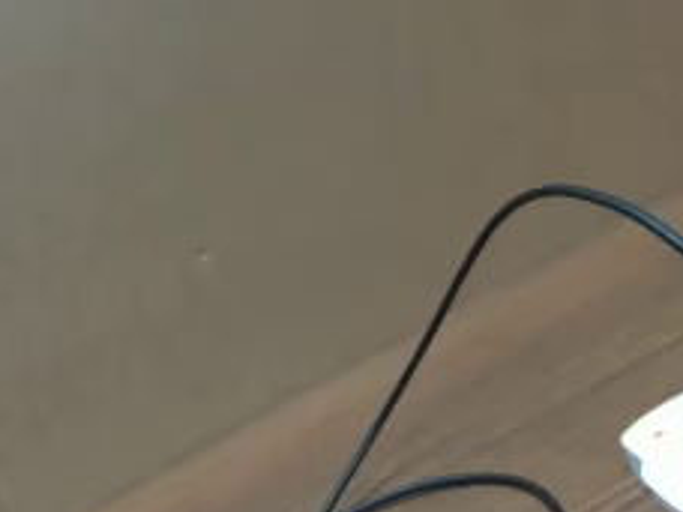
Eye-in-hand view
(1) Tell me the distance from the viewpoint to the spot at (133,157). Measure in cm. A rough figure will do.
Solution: 59
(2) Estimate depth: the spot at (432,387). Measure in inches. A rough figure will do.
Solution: 22
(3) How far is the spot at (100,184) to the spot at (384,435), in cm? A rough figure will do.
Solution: 23
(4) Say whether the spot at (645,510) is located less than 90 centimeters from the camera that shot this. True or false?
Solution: True.
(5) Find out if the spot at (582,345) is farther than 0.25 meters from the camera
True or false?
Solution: True.
